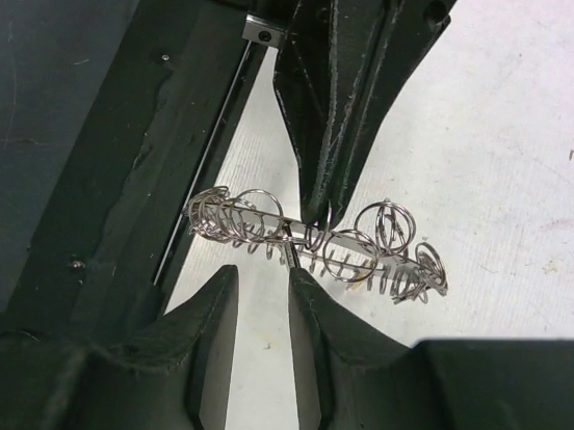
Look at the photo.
1. What depth would a depth sensor at the camera report for the point at [135, 213] (cm)?
41.7 centimeters
2. What distance separates the point at [112, 251] from the camera (cm)?
40.8 centimeters
3. what is distance of the point at [170, 265] to the camera
Measure in cm.
40.9 centimeters
